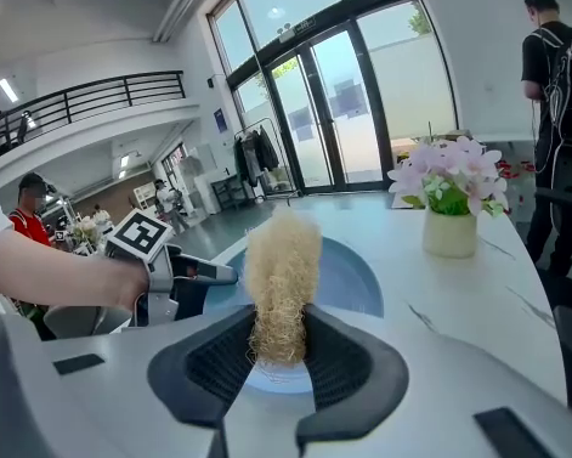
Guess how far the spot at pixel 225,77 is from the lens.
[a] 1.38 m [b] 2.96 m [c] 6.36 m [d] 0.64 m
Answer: b
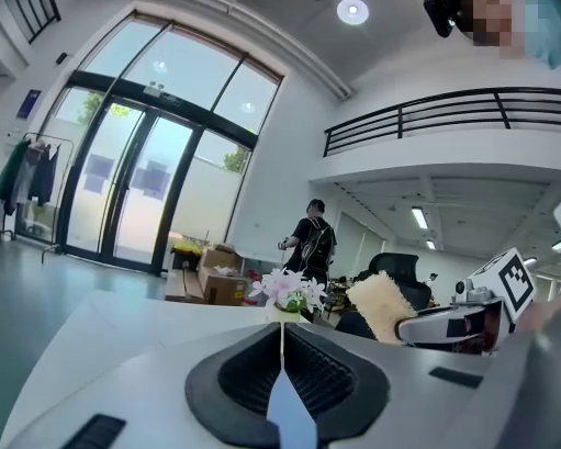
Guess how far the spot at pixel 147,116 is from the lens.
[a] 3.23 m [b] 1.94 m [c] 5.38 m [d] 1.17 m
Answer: b
